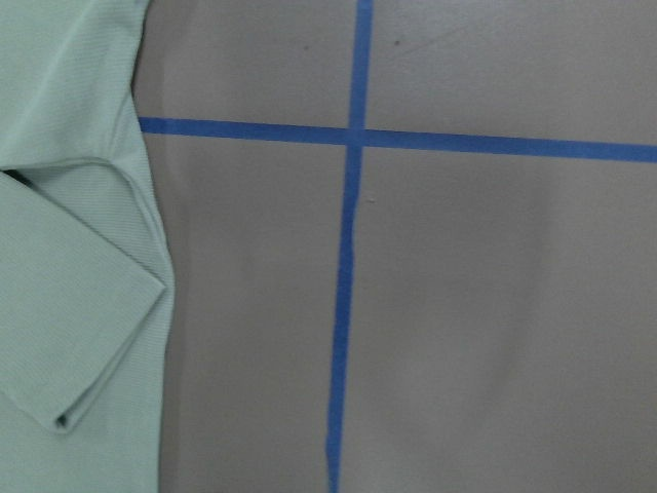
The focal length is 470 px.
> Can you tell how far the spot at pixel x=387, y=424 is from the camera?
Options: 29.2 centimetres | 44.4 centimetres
29.2 centimetres
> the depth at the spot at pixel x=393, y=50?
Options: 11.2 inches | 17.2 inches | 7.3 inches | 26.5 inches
11.2 inches
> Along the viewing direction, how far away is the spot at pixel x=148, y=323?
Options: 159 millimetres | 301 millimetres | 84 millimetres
301 millimetres
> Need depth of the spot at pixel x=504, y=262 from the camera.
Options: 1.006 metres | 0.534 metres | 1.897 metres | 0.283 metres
0.283 metres
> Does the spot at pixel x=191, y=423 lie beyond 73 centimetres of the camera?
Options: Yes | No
No
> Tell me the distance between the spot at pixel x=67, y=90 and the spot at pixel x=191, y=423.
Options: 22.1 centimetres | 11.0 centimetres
22.1 centimetres
